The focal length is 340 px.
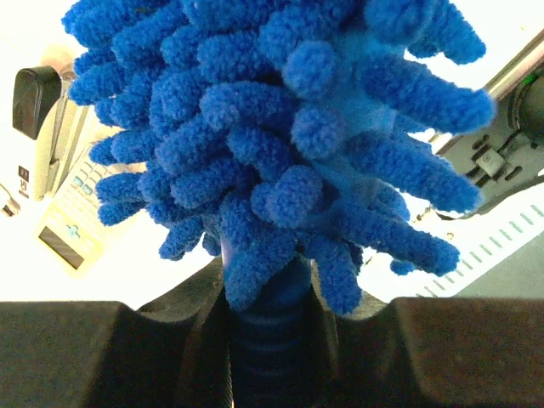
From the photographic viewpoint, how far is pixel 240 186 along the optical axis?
0.070 m

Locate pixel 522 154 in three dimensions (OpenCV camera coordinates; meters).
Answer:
(0.212, -0.042, 0.280)

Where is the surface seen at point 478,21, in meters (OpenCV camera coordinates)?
(0.166, -0.147, 0.266)

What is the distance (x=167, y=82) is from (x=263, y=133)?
0.071ft

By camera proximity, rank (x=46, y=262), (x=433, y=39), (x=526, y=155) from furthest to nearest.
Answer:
(x=46, y=262), (x=526, y=155), (x=433, y=39)

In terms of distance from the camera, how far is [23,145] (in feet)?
1.049

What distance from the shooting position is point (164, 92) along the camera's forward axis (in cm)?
6.5

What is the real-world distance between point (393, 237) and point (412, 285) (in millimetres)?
307

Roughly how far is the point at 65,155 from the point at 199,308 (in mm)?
362

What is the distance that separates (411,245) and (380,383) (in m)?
0.034

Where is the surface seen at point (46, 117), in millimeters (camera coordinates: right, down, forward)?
(-211, -80, 309)

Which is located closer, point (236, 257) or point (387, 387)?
point (387, 387)

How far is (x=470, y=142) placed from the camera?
286 millimetres

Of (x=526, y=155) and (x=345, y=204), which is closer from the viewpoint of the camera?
(x=345, y=204)

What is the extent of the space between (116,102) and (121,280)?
0.385m

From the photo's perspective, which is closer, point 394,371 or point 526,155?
point 394,371

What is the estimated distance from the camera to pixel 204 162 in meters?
0.067

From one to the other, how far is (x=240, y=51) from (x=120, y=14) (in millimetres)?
29

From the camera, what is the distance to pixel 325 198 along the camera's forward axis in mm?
68

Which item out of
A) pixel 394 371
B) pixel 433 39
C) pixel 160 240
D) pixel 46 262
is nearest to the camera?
pixel 394 371

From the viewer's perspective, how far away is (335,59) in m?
0.054

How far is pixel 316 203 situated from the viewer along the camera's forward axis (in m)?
0.068

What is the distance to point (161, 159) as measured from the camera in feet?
0.215
